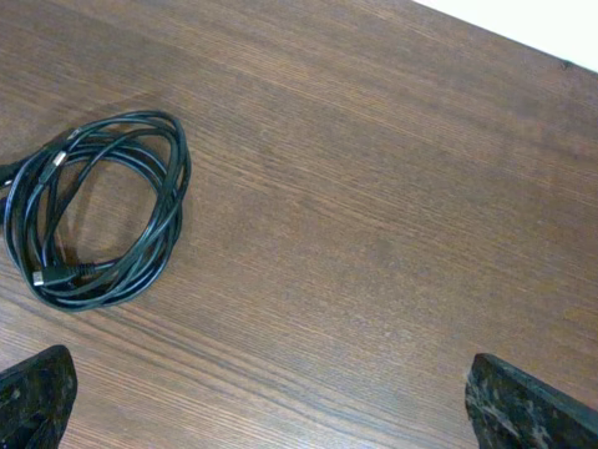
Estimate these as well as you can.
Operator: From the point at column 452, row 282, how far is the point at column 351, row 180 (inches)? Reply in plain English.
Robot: Just about 5.2 in.
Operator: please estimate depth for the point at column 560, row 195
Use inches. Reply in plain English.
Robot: I'd say 16.3 in.
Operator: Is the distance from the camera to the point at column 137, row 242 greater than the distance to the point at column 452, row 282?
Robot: No
